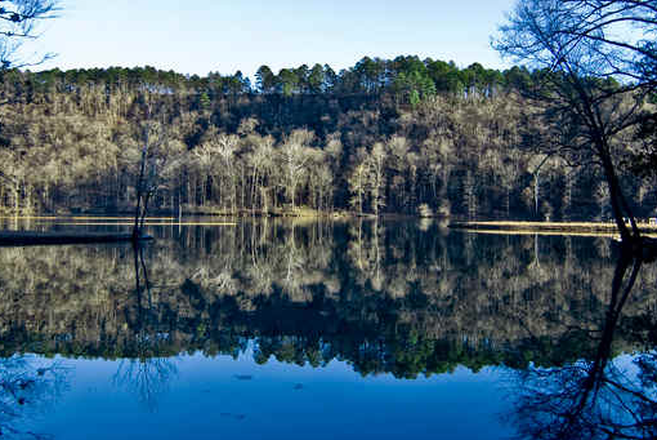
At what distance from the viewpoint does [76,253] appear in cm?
2408

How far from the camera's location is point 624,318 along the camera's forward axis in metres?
11.3

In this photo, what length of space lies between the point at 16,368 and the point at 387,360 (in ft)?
14.5

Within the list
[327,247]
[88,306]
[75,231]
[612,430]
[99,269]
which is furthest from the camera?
[75,231]

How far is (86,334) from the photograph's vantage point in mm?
10167

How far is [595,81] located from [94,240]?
2247 cm

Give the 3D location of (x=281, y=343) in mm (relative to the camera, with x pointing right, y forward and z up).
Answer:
(-662, 9748, -1744)

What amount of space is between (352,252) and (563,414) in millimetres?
23937

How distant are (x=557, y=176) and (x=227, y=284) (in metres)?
64.4

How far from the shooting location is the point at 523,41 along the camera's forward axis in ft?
83.2

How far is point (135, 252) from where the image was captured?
85.7 feet

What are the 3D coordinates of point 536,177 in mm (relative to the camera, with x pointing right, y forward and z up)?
(22866, 73978, 4738)

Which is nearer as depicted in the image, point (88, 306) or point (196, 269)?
point (88, 306)

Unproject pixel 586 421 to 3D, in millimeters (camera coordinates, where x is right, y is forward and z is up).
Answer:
(2230, 5924, -1723)

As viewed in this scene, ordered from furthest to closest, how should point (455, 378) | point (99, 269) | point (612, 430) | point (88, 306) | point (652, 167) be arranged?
point (652, 167) > point (99, 269) > point (88, 306) > point (455, 378) > point (612, 430)

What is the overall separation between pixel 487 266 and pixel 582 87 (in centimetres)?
1060

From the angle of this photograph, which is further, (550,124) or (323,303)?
(550,124)

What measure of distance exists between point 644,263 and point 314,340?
1616cm

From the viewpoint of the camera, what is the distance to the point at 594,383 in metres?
7.16

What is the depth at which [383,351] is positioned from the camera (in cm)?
911

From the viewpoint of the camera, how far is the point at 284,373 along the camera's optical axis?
798cm

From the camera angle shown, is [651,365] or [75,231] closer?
[651,365]

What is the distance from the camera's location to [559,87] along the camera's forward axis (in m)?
27.1
